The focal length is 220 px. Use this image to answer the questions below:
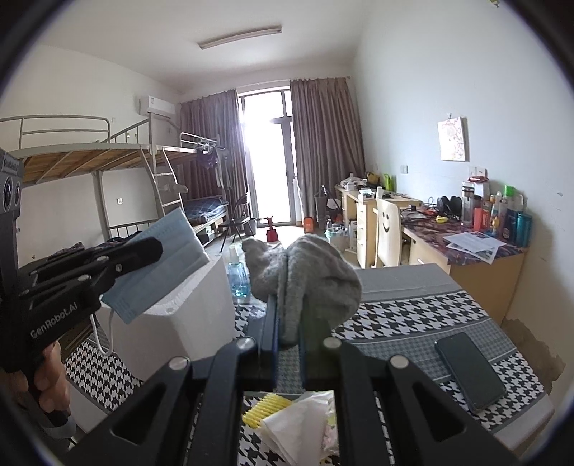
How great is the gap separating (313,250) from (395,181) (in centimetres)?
260.8

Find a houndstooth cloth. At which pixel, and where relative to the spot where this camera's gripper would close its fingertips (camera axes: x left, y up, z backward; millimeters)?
(413, 323), offset (-245, -118, -233)

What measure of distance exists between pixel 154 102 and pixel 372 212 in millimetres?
3584

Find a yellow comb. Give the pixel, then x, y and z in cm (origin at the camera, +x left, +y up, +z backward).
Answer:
[266, 409], at (2.7, -20.6, -21.8)

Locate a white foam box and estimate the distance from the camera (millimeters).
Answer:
[194, 319], 232 millimeters

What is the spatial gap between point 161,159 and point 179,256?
2.49 metres

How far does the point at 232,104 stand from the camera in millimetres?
3335

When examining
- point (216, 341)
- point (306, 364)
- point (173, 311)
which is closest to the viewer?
point (306, 364)

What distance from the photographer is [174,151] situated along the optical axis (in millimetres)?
2185

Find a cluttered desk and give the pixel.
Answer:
(477, 247)

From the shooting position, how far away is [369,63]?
2099 mm

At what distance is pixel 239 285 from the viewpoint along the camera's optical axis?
20.78 inches

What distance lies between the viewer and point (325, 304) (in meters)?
0.12

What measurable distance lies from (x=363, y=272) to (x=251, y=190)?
11.760 ft

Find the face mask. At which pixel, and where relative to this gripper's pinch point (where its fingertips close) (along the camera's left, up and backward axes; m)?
(169,262), offset (0.085, 0.024, -0.011)

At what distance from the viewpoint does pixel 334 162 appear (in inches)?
140.32

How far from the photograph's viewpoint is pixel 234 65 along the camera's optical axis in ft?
9.15

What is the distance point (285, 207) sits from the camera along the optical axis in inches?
159.11

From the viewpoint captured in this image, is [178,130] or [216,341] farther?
[178,130]

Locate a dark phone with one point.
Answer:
(470,369)

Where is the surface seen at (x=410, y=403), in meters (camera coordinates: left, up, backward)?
(-0.036, -0.047, -0.044)

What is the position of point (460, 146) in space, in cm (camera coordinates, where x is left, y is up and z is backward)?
(-112.1, 64.0, -98.9)

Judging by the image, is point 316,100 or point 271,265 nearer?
point 271,265
